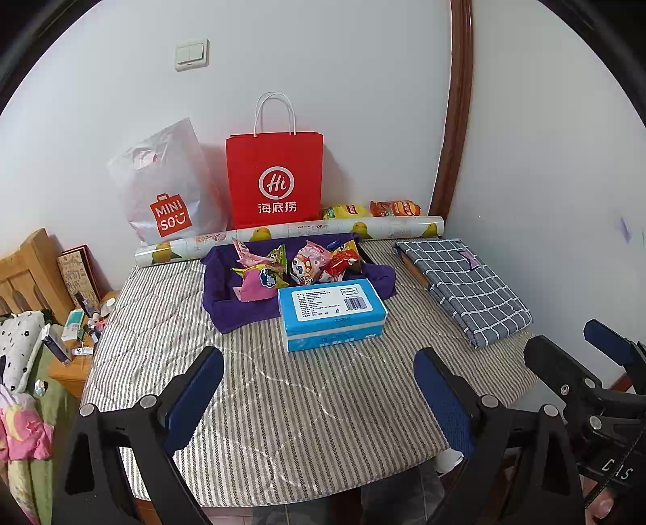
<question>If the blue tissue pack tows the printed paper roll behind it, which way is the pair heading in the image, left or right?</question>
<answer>right</answer>
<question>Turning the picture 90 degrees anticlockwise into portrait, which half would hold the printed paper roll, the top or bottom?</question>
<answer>bottom</answer>
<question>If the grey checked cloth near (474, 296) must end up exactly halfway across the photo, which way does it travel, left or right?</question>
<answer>left</answer>
